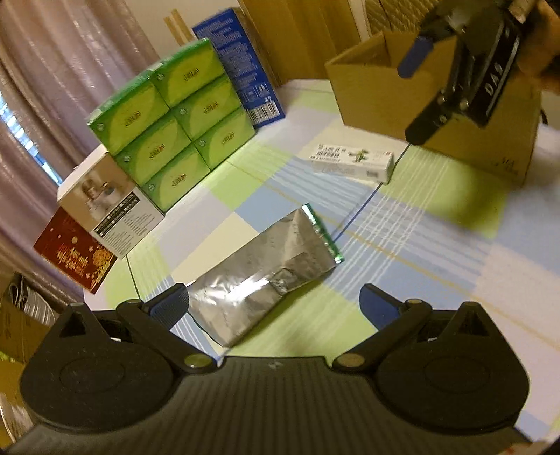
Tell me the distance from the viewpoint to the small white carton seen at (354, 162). Approximately 34 cm
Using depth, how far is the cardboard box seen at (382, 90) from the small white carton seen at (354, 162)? Approximately 12 cm
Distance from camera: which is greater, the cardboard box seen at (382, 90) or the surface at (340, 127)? The surface at (340, 127)
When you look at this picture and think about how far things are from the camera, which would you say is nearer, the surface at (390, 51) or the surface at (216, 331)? The surface at (216, 331)
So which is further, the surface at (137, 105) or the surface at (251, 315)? The surface at (137, 105)
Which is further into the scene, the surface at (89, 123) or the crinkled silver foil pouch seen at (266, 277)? The surface at (89, 123)
